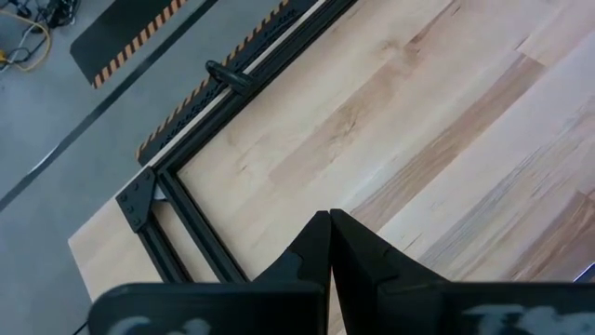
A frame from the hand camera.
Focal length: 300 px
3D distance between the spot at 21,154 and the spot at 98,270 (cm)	208.0
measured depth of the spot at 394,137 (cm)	32.7
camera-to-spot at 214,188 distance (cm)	37.3
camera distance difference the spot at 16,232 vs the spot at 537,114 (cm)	138.5
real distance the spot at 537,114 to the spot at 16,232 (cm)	233.2
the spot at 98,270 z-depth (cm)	39.0
